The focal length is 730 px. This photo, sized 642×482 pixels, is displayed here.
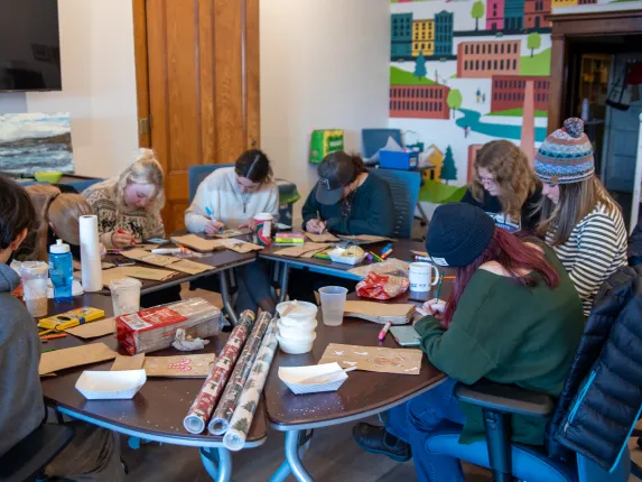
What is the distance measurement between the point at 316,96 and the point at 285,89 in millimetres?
418

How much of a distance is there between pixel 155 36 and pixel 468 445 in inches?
156

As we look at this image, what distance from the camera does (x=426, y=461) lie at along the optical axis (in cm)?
225

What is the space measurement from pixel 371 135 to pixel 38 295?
533 centimetres

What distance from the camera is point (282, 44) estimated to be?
20.5 feet

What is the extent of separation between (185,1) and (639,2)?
135 inches

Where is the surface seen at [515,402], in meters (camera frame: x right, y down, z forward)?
(0.48, 0.40, 1.81)

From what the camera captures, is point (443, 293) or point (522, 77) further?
point (522, 77)

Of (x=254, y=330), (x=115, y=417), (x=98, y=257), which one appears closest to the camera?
(x=115, y=417)

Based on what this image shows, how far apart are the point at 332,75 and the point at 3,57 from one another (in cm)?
329

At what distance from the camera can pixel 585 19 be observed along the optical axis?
236 inches

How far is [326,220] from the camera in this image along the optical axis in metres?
3.94

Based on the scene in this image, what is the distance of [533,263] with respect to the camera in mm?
1932

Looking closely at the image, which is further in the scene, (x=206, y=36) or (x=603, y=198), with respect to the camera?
(x=206, y=36)

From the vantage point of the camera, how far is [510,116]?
6828 millimetres

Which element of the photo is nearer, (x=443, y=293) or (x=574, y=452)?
(x=574, y=452)

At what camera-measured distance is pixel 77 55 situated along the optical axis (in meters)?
4.72

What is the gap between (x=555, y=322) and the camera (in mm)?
1904

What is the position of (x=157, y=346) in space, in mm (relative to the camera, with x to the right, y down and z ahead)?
(-463, 300, 2048)

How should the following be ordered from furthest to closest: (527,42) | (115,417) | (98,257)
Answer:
(527,42)
(98,257)
(115,417)

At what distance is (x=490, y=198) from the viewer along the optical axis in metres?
3.61

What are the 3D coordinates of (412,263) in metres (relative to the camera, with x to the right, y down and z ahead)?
(0.33, 0.08, 2.64)

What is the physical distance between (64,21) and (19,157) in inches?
37.9
